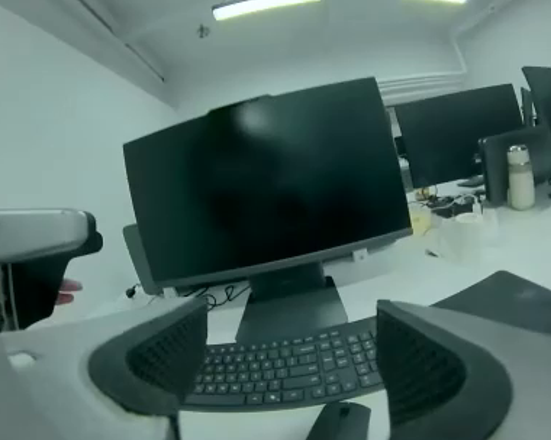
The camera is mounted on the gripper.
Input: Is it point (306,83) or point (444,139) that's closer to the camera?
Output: point (444,139)
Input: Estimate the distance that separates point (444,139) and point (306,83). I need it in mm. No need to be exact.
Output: 2686
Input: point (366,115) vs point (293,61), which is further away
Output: point (293,61)
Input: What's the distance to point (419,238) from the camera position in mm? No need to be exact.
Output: 600
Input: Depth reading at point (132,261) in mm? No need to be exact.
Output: 621
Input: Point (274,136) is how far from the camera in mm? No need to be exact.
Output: 370
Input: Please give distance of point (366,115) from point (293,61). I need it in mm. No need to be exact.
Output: 3217
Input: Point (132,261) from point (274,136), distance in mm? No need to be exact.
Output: 580
